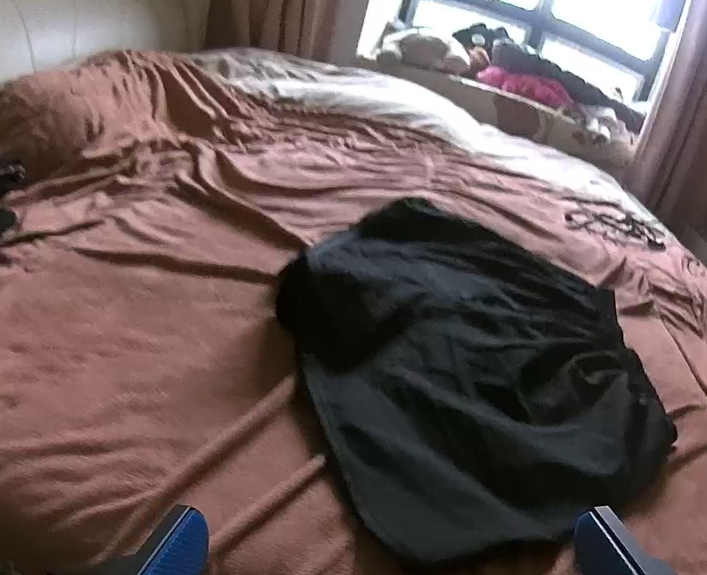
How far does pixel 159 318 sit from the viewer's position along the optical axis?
337 millimetres

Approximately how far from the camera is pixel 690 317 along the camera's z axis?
56.6 cm

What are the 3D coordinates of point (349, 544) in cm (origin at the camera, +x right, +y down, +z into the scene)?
(-0.4, 12.8, 19.7)

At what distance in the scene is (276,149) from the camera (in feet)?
2.648

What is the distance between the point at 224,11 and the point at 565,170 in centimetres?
140.2

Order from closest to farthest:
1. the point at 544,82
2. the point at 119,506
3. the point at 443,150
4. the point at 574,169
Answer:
the point at 119,506, the point at 443,150, the point at 574,169, the point at 544,82

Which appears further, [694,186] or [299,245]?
[694,186]

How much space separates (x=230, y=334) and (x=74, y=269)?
0.650 ft

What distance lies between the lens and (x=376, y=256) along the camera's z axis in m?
0.466

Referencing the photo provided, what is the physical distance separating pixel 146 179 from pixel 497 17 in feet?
7.655

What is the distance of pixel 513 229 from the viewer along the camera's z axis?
25.79 inches

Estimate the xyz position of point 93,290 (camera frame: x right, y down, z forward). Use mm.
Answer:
(-236, -9, 356)

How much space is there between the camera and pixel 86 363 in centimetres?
27.4

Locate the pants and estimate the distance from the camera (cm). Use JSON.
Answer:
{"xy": [471, 376], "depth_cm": 32.8}

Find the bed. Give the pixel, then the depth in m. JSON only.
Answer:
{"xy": [95, 369], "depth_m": 0.271}

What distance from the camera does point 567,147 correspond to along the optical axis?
162.1 cm

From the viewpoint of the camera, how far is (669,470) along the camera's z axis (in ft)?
0.915

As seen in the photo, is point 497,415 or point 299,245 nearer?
point 497,415

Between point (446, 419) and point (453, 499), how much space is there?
2.66 inches
